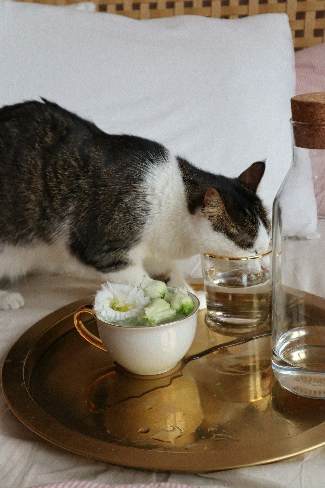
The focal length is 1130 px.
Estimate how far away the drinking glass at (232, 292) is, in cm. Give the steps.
Edges: (236, 258), (236, 333)
True span ≈ 8.4 cm
Span in the image = 333 − 258 = 75 px
Distance = focal length × true span ÷ span in the image = 1130 × 8.4 ÷ 75 = 126.6 cm
